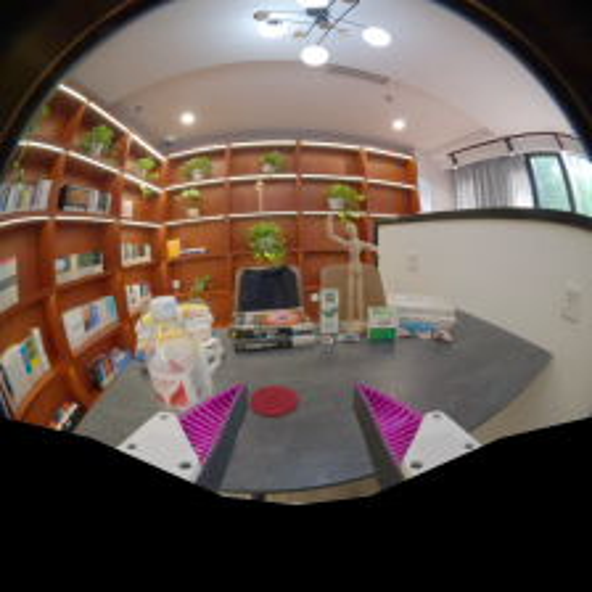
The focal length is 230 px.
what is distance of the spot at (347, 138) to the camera Roughly 2.32 meters
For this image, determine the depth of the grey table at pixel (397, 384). Roughly 0.40 meters
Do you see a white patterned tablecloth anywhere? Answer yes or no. No
